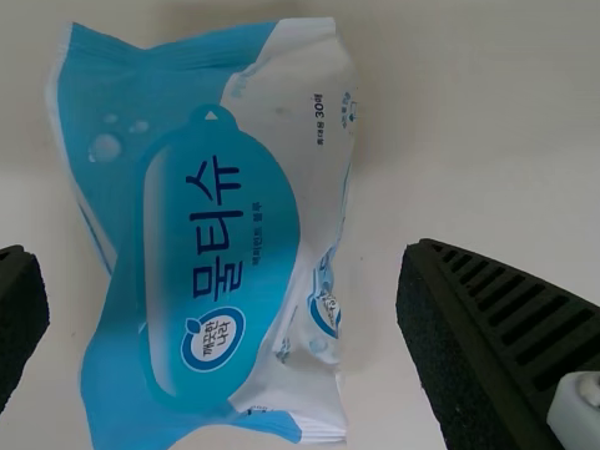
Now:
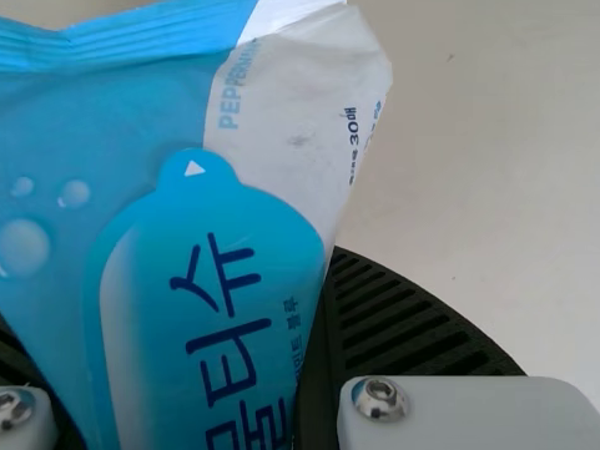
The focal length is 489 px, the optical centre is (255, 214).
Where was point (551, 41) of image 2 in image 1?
out of view
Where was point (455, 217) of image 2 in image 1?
[515, 123]
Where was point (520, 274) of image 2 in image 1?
[580, 190]
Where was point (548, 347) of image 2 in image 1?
[598, 267]
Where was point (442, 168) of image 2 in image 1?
[509, 74]
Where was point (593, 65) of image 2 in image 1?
out of view
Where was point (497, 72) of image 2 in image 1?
out of view
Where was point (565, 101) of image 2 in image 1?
out of view
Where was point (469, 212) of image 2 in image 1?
[532, 120]
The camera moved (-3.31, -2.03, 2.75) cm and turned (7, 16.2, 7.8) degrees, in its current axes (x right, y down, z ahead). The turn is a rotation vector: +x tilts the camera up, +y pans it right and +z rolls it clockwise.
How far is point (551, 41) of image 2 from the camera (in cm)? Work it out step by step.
In image 1: out of view, so can't triangulate
Depth by eye: about 18.3 cm
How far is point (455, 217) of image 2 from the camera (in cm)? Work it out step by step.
In image 1: (515, 123)
Lens distortion: small
With the camera's turn undone = (515, 123) rotated by (-7, -16.2, -7.8) degrees = (346, 168)
Parallax in x = 346 - 455 = -109 px
Pixels from centre = 346 - 255 = 91 px
Depth = (focal length * move right - pixels from centre * move ahead) / parallax = (489 * (-3.31) - 91 * 2.75) / (-109) = (-1618.59 - 250.25) / (-109) = -1868.84 / (-109) = 17.1 cm
